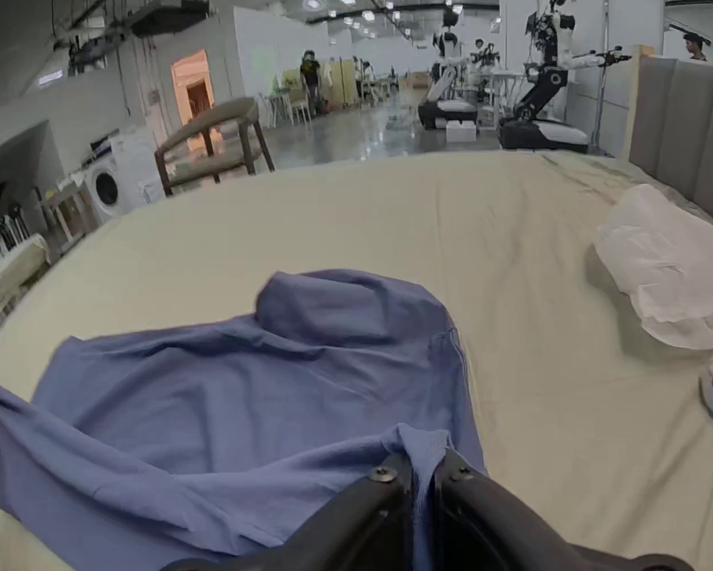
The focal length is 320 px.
Query: Camera-to-point at (526, 447) range? No need to be exact. Don't use digits.
Result: nineteen centimetres
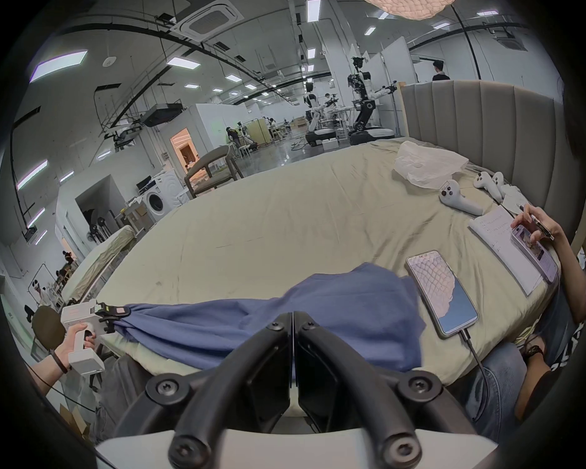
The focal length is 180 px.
Query: Camera-to-point at (258, 84) range? No need to be exact. Don't use digits.
Result: five hundred ninety-one centimetres
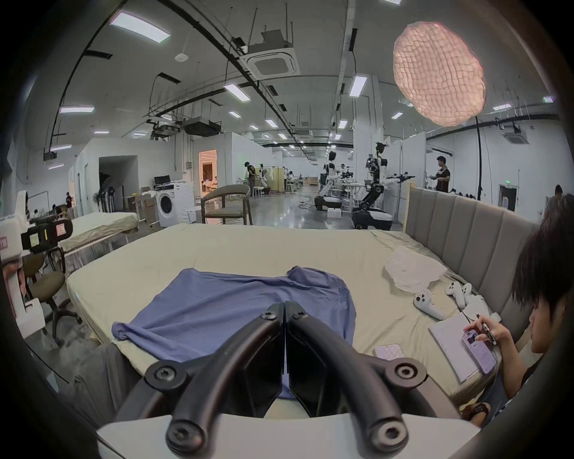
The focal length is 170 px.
Query: Camera-to-point at (387, 341) range? No need to be exact. Don't use digits.
Result: thirty-two centimetres
